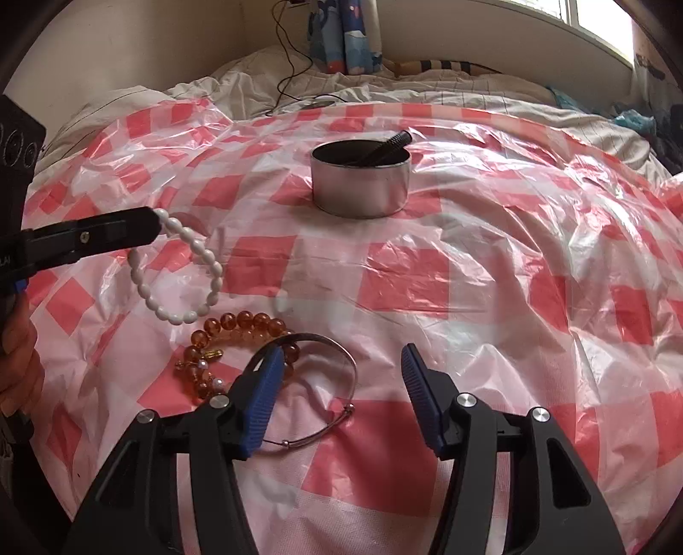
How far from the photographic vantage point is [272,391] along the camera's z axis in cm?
9.7

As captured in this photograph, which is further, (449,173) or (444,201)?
(449,173)

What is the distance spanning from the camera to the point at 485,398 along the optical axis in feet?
0.343

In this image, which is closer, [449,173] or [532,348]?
[532,348]

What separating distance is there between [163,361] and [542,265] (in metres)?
0.272

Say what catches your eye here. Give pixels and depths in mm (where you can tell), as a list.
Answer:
- checked plastic sheet [469,273]: 161 mm
- white bead bracelet [179,273]

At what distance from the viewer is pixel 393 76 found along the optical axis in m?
0.659

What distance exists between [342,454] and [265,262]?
0.142 metres

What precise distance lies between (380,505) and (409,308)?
10.9 cm

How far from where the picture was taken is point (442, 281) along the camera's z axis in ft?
0.527

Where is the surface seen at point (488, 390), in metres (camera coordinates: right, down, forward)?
(0.071, 0.051, 0.107)

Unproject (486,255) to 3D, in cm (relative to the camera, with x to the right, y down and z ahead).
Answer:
(10.2, -2.2, 16.6)

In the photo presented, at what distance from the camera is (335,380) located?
131 mm

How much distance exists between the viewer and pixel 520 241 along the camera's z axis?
0.166 meters

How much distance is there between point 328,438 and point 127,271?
26.3 centimetres

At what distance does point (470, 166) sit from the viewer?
0.917 ft

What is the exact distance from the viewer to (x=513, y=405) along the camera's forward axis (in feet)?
0.313

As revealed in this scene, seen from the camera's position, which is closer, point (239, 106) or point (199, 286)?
point (199, 286)
